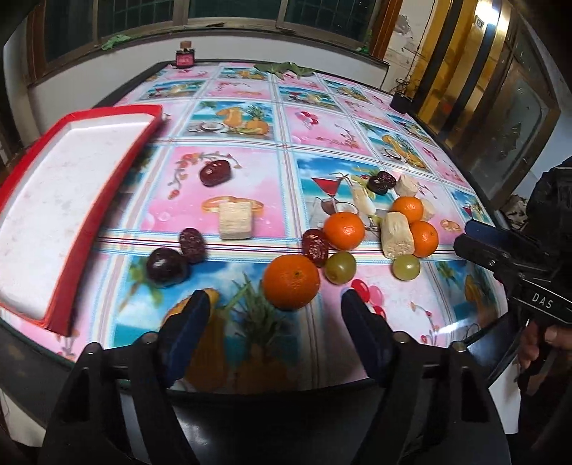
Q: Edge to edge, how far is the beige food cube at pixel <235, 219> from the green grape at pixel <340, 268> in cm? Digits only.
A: 5.9
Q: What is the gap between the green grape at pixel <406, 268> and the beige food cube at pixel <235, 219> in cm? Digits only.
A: 12.4
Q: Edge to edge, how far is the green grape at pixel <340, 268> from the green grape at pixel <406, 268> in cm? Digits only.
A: 4.8
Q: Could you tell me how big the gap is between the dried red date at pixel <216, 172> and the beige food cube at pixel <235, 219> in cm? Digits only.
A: 4.7
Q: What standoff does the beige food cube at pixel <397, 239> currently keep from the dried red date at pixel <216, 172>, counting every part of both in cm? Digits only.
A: 15.0
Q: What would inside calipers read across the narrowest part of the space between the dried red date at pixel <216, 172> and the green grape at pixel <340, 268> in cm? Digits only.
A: 11.7
